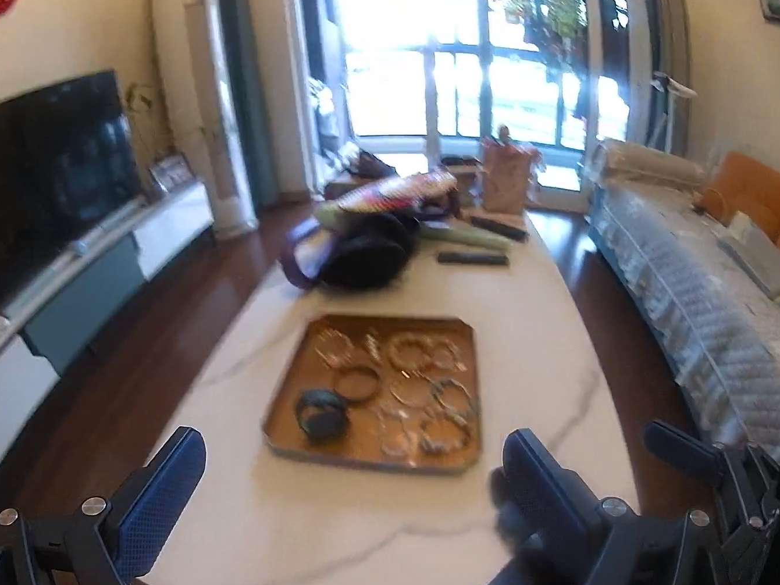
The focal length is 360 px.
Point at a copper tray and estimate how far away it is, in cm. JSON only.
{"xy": [359, 449], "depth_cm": 38.4}
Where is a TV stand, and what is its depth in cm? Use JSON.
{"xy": [59, 312], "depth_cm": 87.1}
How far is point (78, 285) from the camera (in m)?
0.950
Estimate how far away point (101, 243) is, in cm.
107.3
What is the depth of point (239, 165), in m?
1.773
